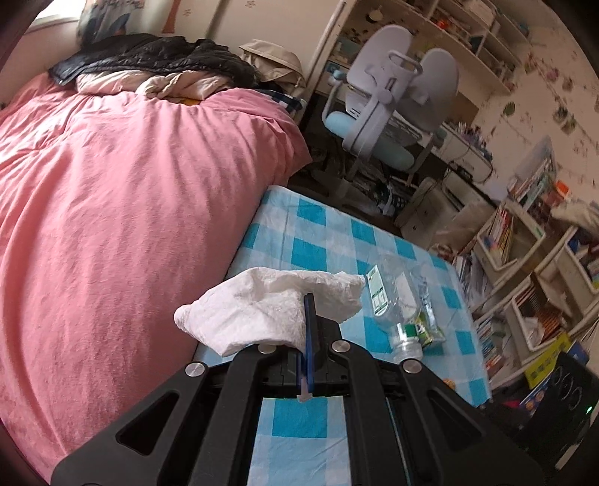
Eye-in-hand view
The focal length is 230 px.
The pink quilt at (112, 187) from the blue-checked table at (318, 258), distance? Answer in metres. Answer: 0.313
If I drew a straight line from the bottle at (393, 299) to the crumpled white tissue at (262, 312), how long would it be? Answer in metres. Answer: 0.238
In the actual world, the spot at (410, 234) is how far from the grey desk chair at (389, 97)? Answer in metres. Answer: 0.960
The crumpled white tissue at (262, 312) is how far from the camera? Answer in metres. Answer: 0.095
how far the spot at (364, 74) from the spot at (376, 395)
Answer in metres. Answer: 0.862
the depth at the bottle at (393, 299)? Answer in metres. Answer: 0.281
